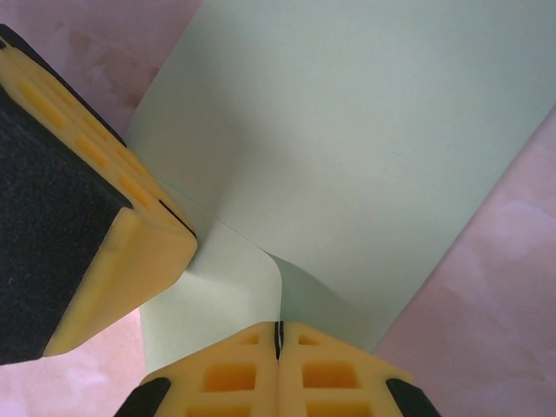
Work out how far the spot at pixel [441, 124] is from the camera's viewpoint. [cm] Use a full sentence.
From the lens, the spot at pixel [441, 124] is about 8.9 cm away.
Report the depth value at the spot at pixel [190, 38]. [cm] Use a full sentence.
Measured from the camera, the spot at pixel [190, 38] is 10.7 cm away.
In this picture, how far from the camera is the spot at pixel [380, 135], in cm? Use a full sentence.
Along the camera's viewing axis, the spot at pixel [380, 135] is 9.2 cm out.
How far from the camera would you say the spot at pixel [431, 326] is, in cm? Use a full sentence.
The estimated depth of the spot at pixel [431, 326] from the camera is 8.7 cm.
How far does the camera sit from the spot at pixel [534, 397], in cm? Use a full sentence.
The photo places the spot at pixel [534, 397] at a depth of 8.1 cm.
How far away does the spot at pixel [418, 350] sit from the point where this was shot, in cm? Use a full sentence.
Seen from the camera, the spot at pixel [418, 350] lies at a depth of 8.7 cm.
So how far away from us is the spot at pixel [388, 204] in this picture, in cm? Use a full sentence.
The z-distance from the camera to the spot at pixel [388, 204] is 9.1 cm.
